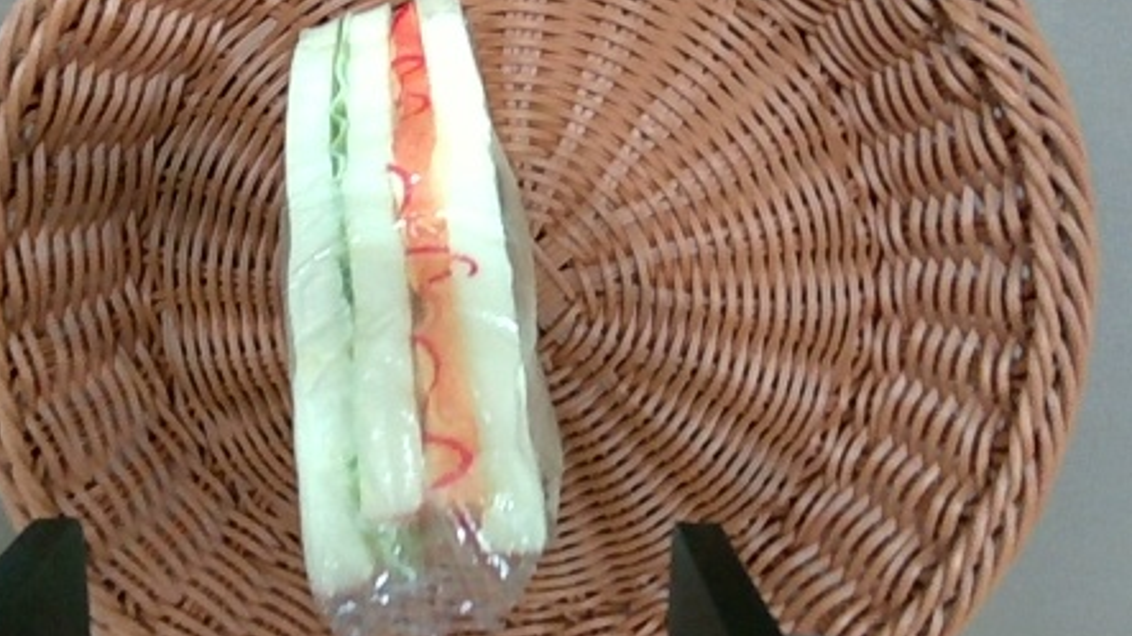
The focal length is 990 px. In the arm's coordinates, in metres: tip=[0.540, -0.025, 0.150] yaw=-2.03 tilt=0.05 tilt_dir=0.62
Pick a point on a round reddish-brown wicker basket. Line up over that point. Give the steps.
Round reddish-brown wicker basket: at (785, 111)
Where the gripper would land: (400, 476)
Gap right in the picture ≈ 0.100 m
Gap up in the picture ≈ 0.065 m
Picture right, in the arm's axes = (cos(yaw), sin(yaw)) = (cos(-2.03), sin(-2.03)) = (-0.443, -0.896)
Picture up, in the arm's axes = (-sin(yaw), cos(yaw)) = (0.896, -0.443)
Move = gap right × picture right + gap up × picture up = 0.100 × (-0.443, -0.896) + 0.065 × (0.896, -0.443) = (0.014, -0.118) m
Goal = tip + move = (0.540, -0.025) + (0.014, -0.118) = (0.554, -0.143) m
Length of the move = √(0.014² + (-0.118)²) = 0.119 m
Already lined up (within 0.02 m)? 0.119 ≥ 0.02, so no
